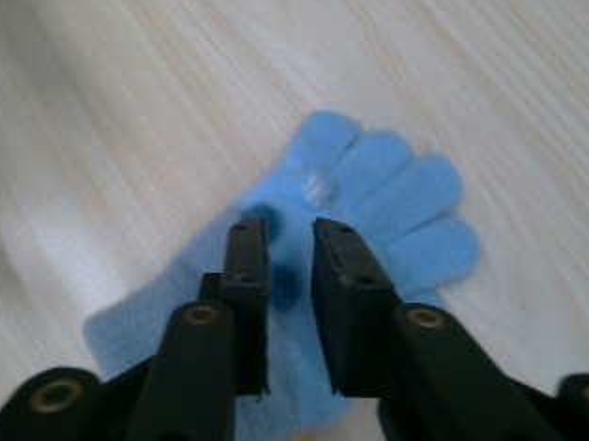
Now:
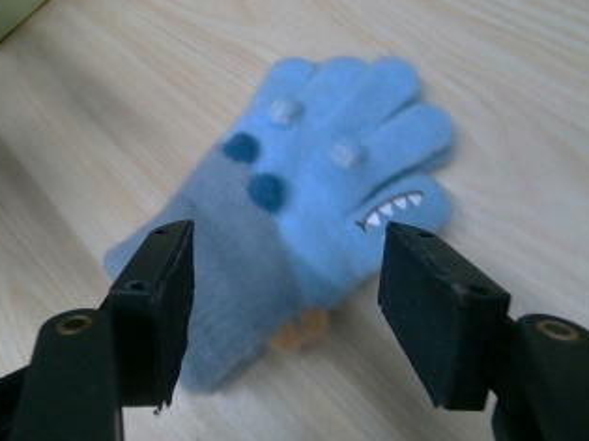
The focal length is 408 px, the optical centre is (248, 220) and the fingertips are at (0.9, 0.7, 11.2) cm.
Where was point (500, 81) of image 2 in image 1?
[530, 205]
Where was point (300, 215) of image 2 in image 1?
[307, 310]
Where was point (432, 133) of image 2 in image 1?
[458, 261]
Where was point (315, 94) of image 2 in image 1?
[352, 175]
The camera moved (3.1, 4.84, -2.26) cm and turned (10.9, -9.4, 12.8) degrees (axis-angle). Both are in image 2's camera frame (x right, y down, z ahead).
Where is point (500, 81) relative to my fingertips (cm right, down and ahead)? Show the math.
Match in image 1: (530, 205)
Lens distortion: small
Without the rotation = (530, 205) rotated by (-10.9, 9.4, -12.8) degrees = (637, 207)
Disparity in x = 637 − 500 = 137 px
Pixels from centre = 637 − 248 = 389 px
Depth = (focal length × move right − pixels from centre × move ahead) ÷ disparity = (408 × 3.1 − 389 × (-2.26)) ÷ 137 = (1264.8 − (-879.14)) ÷ 137 = 2143.94 ÷ 137 = 15.6 cm
Right of the camera = (x − centre x) × depth ÷ focal length = (500 − 248) × 15.6 ÷ 408 = 9.6 cm
Down from the camera = (y − centre y) × depth ÷ focal length = (81 − 220) × 15.6 ÷ 408 = -5.3 cm
Offset = (right, down, depth) − fingertips = (9.6, -5.3, 15.6) − (0.9, 0.7, 11.2) = (8.7, -6.0, 4.4) cm
Between the fingers? no
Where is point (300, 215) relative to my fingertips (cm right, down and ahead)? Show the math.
Match in image 1: (307, 310)
Lens distortion: small
Without the rotation = (307, 310) rotated by (-10.9, 9.4, -12.8) degrees = (413, 376)
Disparity in y = 376 − 215 = 161 px
Pixels from centre = 376 − 220 = 156 px
Depth = (focal length × move down − pixels from centre × move ahead) ÷ disparity = (408 × 4.84 − 156 × (-2.26)) ÷ 161 = (1974.72 − (-352.56)) ÷ 161 = 2327.28 ÷ 161 = 14.5 cm
Right of the camera = (x − centre x) × depth ÷ focal length = (300 − 248) × 14.5 ÷ 408 = 1.8 cm
Down from the camera = (y − centre y) × depth ÷ focal length = (215 − 220) × 14.5 ÷ 408 = -0.2 cm
Offset = (right, down, depth) − fingertips = (1.8, -0.2, 14.5) − (0.9, 0.7, 11.2) = (0.9, -0.9, 3.3) cm
Between the fingers? no
